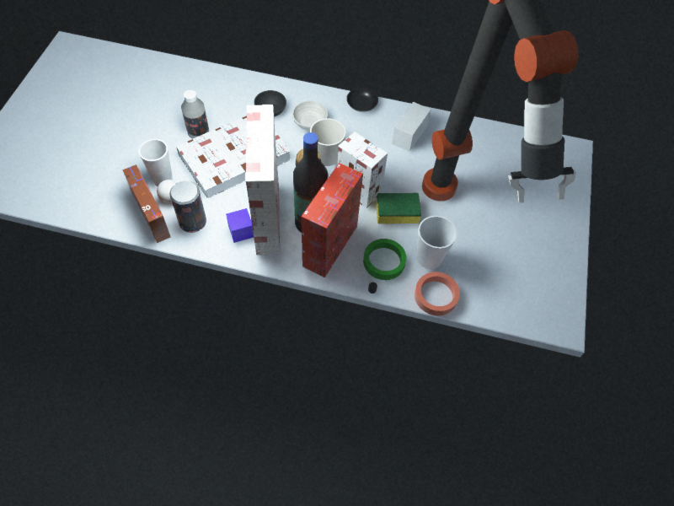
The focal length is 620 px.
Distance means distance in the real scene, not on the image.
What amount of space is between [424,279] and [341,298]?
0.634ft

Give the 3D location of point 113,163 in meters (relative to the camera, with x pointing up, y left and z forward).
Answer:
(0.228, 0.569, 1.574)

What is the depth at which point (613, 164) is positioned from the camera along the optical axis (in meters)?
2.61

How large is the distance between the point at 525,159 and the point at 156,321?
4.969ft

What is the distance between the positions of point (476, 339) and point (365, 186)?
942mm

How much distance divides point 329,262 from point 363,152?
264 millimetres

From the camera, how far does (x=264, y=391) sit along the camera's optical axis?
6.710ft

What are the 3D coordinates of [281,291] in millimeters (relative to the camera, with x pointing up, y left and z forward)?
(-139, 200, 2241)

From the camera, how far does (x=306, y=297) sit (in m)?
2.23

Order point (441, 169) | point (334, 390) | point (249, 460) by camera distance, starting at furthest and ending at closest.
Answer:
point (334, 390) → point (249, 460) → point (441, 169)

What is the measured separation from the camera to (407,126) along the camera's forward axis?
1.59 meters

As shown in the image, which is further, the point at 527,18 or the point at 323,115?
the point at 323,115

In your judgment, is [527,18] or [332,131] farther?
[332,131]

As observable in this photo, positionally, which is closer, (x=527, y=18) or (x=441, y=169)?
(x=527, y=18)

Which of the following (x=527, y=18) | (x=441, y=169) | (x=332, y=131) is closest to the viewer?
(x=527, y=18)

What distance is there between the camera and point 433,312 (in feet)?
4.50

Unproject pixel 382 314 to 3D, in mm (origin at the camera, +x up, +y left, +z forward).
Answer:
(-221, -161, 2207)

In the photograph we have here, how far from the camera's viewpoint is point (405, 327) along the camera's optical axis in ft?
7.17

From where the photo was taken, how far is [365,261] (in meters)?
1.42

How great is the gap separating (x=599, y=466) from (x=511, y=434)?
0.28m

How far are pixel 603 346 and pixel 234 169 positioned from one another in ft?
4.77

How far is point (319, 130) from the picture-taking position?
61.79 inches

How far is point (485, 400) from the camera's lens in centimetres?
205.8
